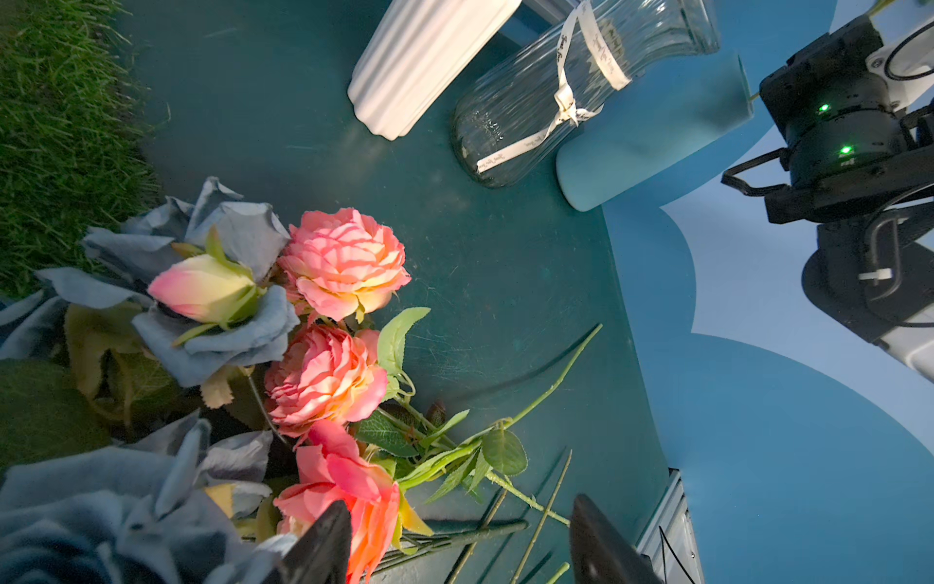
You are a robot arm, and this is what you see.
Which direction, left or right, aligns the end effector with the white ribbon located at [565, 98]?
right
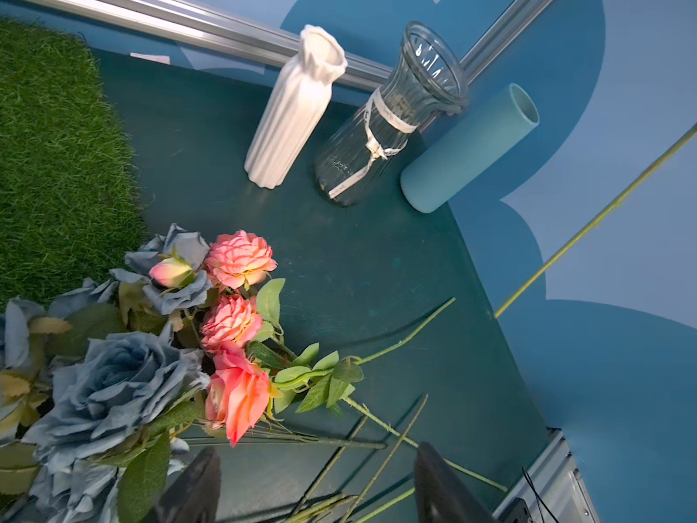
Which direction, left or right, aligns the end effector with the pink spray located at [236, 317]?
left
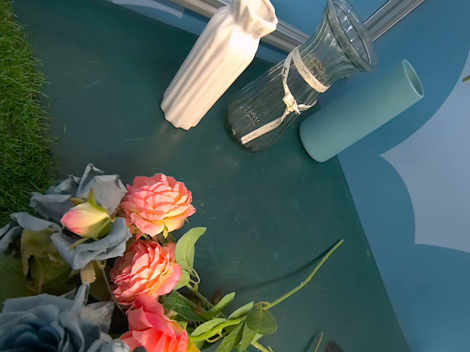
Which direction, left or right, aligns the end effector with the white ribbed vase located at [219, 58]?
left
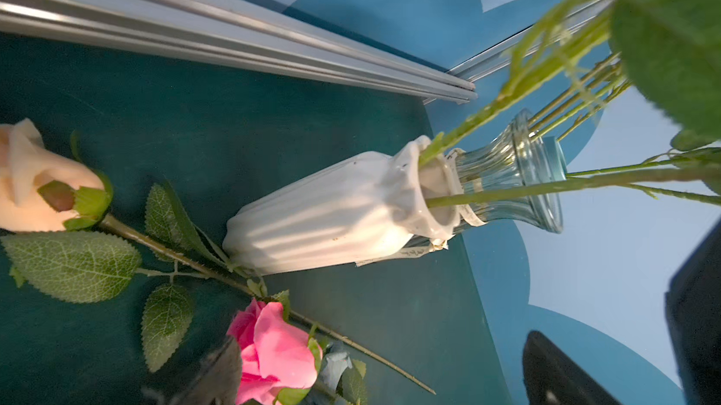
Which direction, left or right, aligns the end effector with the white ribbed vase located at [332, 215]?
left
